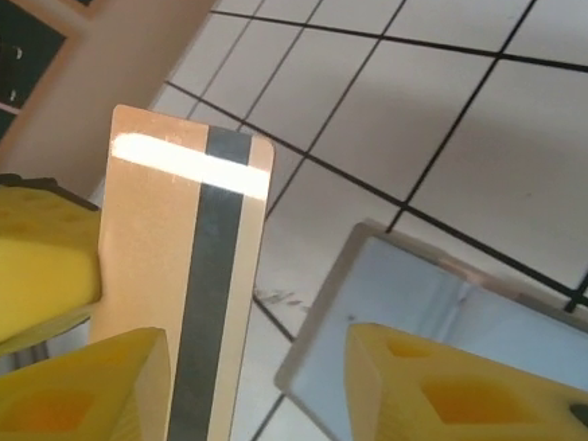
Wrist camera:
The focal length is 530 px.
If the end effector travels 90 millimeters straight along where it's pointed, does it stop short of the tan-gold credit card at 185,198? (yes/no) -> no
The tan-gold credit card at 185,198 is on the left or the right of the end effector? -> left
